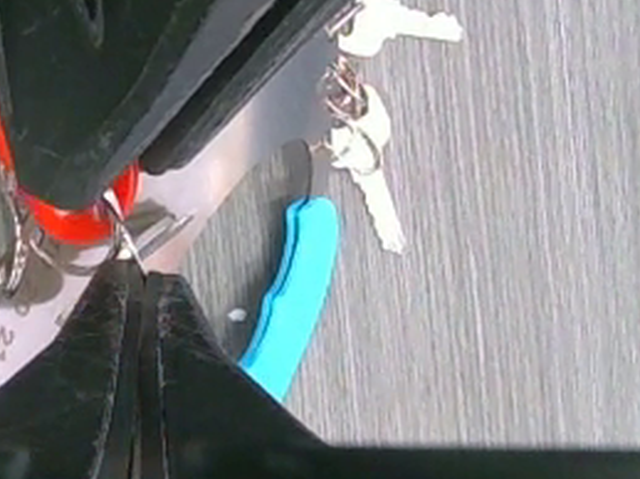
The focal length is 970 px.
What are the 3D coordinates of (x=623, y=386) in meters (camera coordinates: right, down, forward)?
(0.107, 0.052, 0.374)

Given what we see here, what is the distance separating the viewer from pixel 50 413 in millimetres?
86

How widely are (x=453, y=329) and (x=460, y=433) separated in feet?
0.11

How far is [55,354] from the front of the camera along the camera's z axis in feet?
0.34

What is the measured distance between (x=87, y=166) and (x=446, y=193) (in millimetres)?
197

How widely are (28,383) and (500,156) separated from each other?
25.4 centimetres

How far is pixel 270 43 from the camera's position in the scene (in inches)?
5.03

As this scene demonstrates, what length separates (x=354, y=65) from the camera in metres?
0.29

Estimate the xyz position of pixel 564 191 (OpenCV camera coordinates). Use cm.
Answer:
(8.2, -1.7, 34.7)

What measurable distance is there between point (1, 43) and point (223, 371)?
60 mm

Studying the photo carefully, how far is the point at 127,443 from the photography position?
83mm

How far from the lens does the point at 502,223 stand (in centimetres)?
33.0

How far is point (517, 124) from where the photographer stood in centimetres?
33.1

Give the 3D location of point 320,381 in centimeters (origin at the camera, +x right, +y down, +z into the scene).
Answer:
(-0.1, 4.1, 28.9)

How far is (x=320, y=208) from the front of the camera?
0.28 m

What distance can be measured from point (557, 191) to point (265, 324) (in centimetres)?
12.8

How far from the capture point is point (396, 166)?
0.30m

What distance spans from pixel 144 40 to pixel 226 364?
3.9cm
